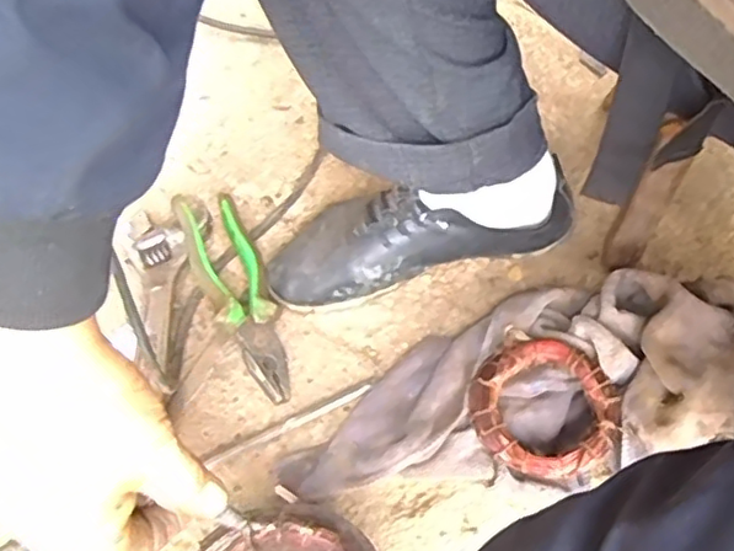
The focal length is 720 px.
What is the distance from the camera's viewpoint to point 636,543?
0.218 m

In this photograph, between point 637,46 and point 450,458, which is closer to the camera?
point 637,46

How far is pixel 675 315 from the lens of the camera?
1.707 ft

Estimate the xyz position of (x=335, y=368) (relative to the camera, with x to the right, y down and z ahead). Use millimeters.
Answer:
(-25, 75, 580)

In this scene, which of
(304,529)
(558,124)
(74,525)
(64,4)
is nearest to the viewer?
(64,4)

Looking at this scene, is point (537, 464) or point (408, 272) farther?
point (408, 272)

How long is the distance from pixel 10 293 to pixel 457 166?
31.5 centimetres

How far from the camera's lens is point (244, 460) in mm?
539

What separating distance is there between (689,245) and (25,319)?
21.80 inches

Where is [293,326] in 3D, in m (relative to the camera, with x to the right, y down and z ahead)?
(-0.061, 0.042, 0.600)

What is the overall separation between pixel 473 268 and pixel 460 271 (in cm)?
1.2

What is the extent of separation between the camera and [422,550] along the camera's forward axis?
0.504m

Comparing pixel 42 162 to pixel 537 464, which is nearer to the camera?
pixel 42 162

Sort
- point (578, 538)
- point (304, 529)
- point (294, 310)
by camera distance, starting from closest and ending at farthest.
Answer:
point (578, 538)
point (304, 529)
point (294, 310)

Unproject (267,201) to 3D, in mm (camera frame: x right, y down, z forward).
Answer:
(-91, -69, 667)

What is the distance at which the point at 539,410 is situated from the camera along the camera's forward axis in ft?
1.762

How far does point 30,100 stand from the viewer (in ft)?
0.752

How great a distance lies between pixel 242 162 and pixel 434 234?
229mm

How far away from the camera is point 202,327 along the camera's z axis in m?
0.602

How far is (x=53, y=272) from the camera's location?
264 millimetres

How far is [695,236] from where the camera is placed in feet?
2.084

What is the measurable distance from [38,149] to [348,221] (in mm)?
368

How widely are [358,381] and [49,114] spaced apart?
1.233 ft
